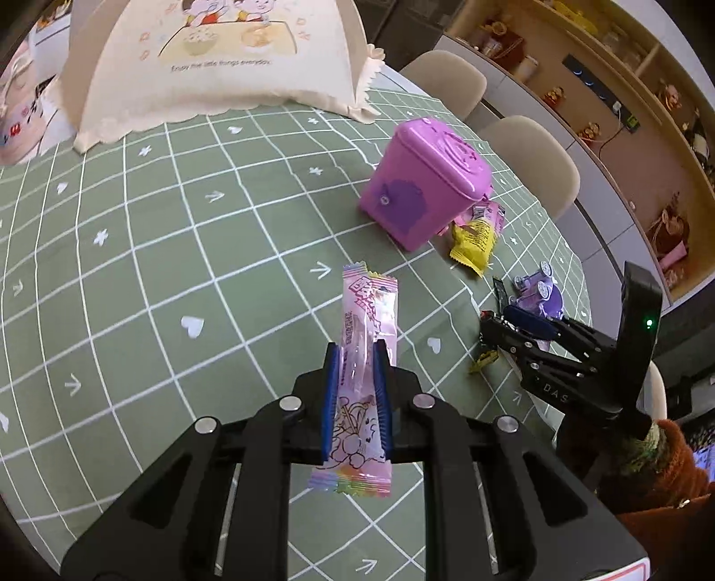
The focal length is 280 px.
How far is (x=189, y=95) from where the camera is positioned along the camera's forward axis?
208 millimetres

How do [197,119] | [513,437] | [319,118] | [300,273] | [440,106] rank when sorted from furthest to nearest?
[440,106] → [319,118] → [197,119] → [300,273] → [513,437]

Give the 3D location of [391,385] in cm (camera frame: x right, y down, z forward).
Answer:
(1.2, 3.4, 8.8)

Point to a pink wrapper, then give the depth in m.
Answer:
(364,358), 0.130 m

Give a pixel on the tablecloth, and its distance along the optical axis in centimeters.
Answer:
(179, 250), 16.2 centimeters

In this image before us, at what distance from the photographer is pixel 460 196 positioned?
0.18 metres

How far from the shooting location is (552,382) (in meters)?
0.14

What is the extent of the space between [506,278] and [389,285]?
21.0 cm

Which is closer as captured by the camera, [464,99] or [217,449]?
[217,449]

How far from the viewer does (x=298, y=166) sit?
0.791 ft

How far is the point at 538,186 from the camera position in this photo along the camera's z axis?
0.72 meters

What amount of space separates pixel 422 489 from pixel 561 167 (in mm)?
978

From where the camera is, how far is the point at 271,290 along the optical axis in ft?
0.58

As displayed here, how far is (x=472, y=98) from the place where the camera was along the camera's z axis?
82.5 centimetres

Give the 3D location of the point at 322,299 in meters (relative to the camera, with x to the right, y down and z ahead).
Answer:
(-0.022, 0.009, 0.189)

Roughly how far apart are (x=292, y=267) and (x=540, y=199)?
900 mm

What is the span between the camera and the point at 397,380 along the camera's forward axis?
0.299ft

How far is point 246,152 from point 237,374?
201 millimetres

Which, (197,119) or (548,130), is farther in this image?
(548,130)
